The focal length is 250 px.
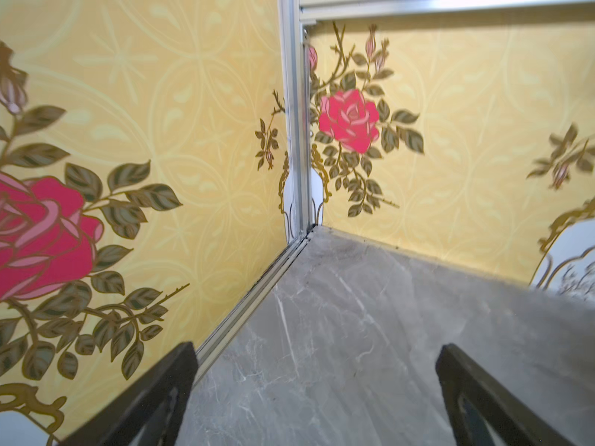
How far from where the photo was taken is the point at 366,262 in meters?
0.494

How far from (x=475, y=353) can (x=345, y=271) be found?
0.225 metres

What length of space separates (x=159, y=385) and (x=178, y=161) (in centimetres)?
28.1

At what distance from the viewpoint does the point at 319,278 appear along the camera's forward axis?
468 mm

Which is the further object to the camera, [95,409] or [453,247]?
[453,247]

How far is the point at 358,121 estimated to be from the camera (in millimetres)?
450

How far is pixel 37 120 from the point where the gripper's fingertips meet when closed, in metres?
0.260

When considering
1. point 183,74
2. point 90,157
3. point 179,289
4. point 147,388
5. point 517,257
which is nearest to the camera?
point 147,388

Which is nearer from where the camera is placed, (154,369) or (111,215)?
(154,369)

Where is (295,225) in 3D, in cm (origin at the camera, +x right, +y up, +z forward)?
(-0.1, -0.5, 56.7)

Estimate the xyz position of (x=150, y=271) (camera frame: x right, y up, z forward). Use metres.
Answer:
(-0.179, -0.056, 0.319)

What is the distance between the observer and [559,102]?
30.2cm

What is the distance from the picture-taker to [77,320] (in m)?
0.265

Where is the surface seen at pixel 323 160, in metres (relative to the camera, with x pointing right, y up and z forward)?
(0.057, 0.126, 0.528)

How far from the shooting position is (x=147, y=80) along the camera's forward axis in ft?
0.850

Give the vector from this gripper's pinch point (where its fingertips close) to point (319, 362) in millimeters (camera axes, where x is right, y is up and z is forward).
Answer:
(26, -126, 241)

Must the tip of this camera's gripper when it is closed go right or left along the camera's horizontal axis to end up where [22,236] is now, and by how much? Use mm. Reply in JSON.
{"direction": "left", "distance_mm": 225}

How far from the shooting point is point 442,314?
0.382 m

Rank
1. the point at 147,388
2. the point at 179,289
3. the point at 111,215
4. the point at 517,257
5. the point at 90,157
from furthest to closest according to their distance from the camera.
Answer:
the point at 517,257 → the point at 179,289 → the point at 111,215 → the point at 90,157 → the point at 147,388

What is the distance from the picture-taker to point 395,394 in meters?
0.295

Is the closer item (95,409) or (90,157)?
(90,157)

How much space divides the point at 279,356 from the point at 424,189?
0.358m

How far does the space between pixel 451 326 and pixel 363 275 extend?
0.155m

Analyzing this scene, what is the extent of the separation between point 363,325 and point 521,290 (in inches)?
11.48

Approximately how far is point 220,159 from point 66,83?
174mm

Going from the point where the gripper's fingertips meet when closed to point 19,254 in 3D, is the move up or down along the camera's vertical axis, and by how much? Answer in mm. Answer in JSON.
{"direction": "up", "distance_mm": 25}

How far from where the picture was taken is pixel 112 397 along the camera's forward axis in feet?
1.033
